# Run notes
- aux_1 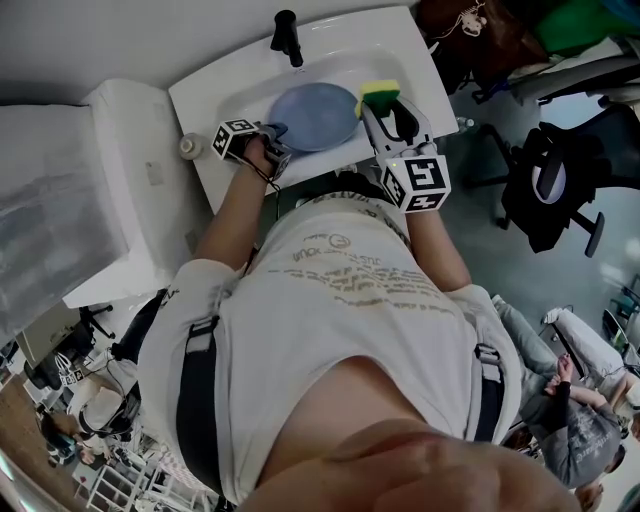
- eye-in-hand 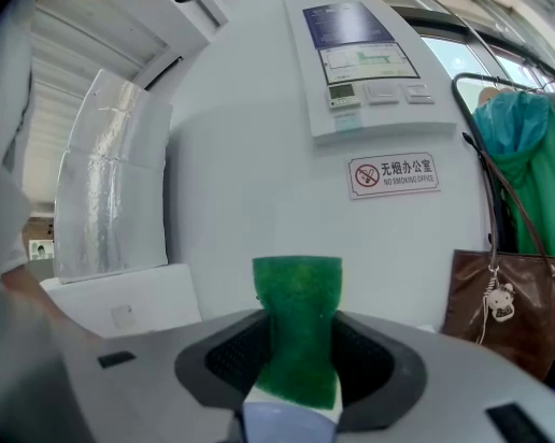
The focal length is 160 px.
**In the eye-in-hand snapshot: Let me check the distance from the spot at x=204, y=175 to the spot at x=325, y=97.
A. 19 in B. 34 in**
A. 19 in

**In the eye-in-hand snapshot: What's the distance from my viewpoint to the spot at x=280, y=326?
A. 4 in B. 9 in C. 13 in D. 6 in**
A. 4 in

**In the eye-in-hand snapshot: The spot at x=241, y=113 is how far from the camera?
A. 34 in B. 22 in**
B. 22 in

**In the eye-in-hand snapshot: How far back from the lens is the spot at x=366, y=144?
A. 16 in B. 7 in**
A. 16 in

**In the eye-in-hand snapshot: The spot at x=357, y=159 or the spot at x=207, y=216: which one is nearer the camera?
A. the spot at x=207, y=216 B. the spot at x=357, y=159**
B. the spot at x=357, y=159

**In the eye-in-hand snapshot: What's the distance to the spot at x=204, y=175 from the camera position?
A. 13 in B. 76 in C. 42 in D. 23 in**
D. 23 in

